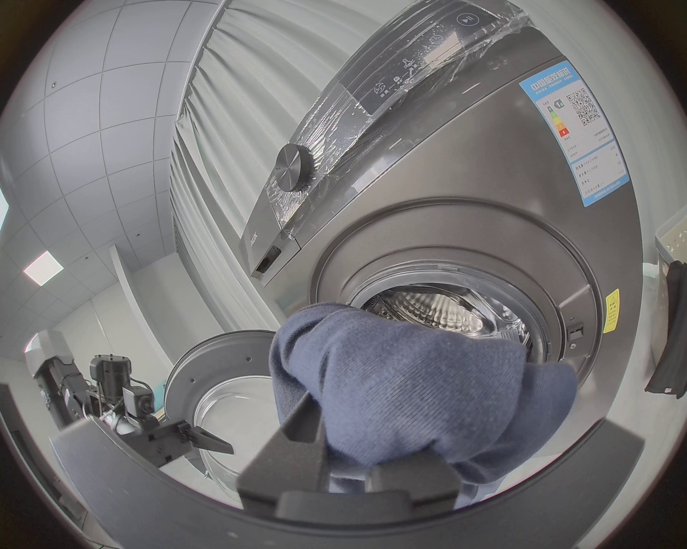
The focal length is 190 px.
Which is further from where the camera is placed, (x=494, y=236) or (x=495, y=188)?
(x=494, y=236)

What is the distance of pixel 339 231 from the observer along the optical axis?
222mm

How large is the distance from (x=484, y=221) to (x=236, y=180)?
142.9cm

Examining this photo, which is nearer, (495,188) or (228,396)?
(495,188)

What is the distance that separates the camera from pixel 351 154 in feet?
0.529

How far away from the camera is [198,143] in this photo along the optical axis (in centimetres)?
118.4

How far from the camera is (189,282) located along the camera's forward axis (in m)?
3.209

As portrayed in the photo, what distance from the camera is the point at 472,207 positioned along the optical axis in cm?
13.6

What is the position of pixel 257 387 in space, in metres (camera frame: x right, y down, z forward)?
(-0.165, 0.215, 0.300)

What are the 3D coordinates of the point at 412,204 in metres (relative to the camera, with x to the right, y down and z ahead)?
(0.065, -0.065, 0.164)

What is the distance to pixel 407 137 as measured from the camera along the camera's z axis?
13.2 centimetres

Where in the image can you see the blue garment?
[409,385]

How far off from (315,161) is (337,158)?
32 mm

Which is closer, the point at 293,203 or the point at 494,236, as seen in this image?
the point at 494,236

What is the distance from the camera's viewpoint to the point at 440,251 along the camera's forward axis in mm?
178

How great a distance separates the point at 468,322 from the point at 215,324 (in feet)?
13.672

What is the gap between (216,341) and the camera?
293 millimetres

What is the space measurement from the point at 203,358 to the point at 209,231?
1.544 metres
